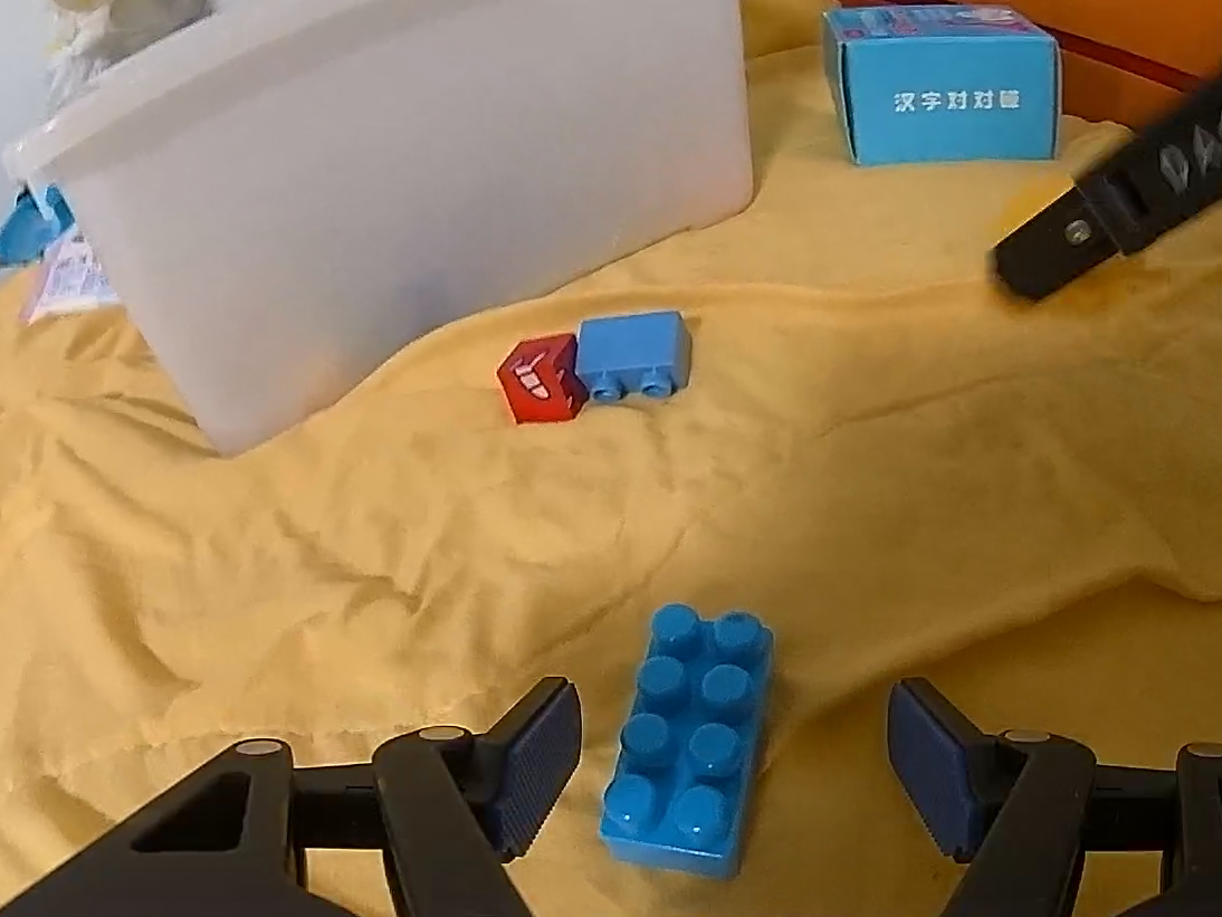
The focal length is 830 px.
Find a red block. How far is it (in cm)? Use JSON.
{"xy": [540, 380], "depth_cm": 23.0}
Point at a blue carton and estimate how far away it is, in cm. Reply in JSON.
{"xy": [942, 89], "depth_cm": 31.5}
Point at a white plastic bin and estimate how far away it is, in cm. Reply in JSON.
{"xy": [445, 162], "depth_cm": 23.4}
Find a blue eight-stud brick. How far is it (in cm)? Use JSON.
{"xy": [696, 743], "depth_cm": 13.9}
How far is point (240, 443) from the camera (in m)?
0.243
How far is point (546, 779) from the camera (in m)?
0.118
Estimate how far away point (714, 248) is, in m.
0.297
